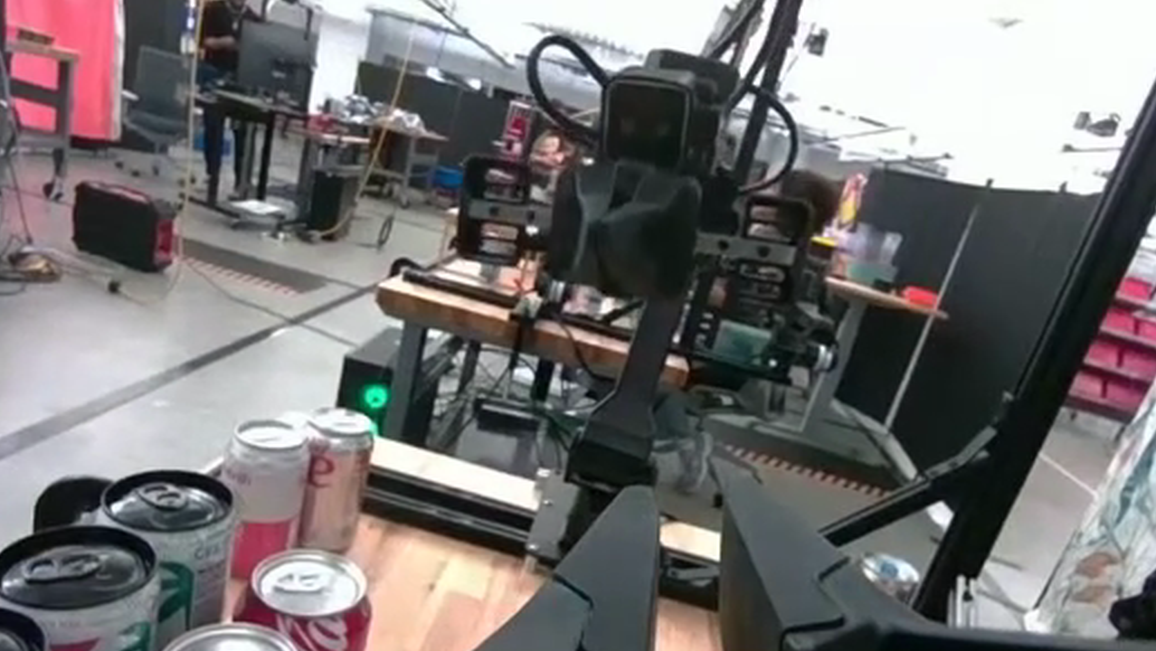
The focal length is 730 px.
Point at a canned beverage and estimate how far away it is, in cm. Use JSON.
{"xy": [307, 600], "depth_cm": 34.8}
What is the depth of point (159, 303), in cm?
356.1
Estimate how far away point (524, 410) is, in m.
2.735
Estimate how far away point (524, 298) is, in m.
1.874
